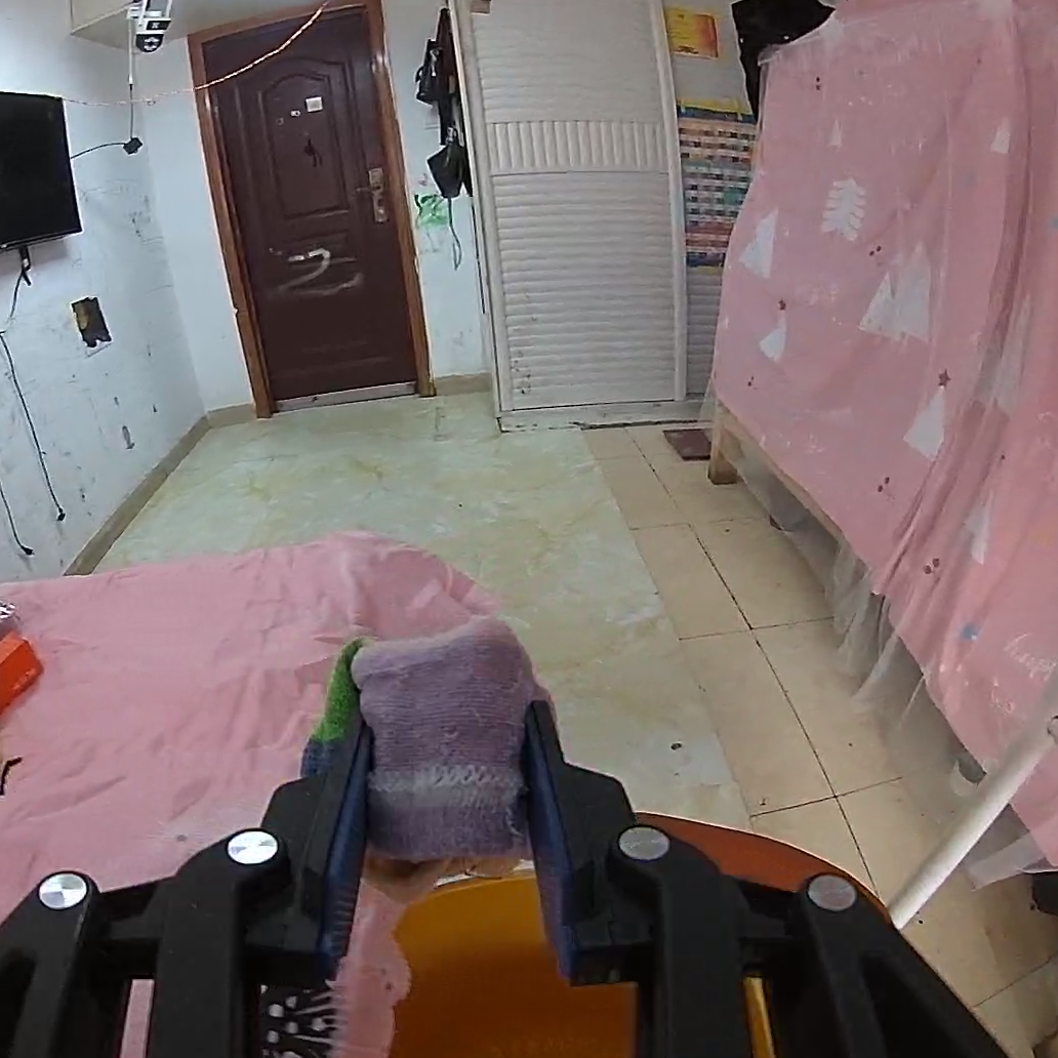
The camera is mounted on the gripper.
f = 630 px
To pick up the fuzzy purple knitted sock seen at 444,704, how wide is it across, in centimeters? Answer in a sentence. The width of the fuzzy purple knitted sock seen at 444,704 is 2.5 cm.
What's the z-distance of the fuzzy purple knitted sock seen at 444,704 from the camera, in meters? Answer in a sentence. The fuzzy purple knitted sock seen at 444,704 is at a depth of 0.102 m.
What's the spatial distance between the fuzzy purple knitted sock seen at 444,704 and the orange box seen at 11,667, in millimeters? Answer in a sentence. The fuzzy purple knitted sock seen at 444,704 and the orange box seen at 11,667 are 313 mm apart.
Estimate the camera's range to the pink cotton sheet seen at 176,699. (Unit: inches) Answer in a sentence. The pink cotton sheet seen at 176,699 lies at roughly 10.9 in from the camera.
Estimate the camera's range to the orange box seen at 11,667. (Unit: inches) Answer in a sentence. Along the camera's viewing axis, the orange box seen at 11,667 is 11.5 in out.
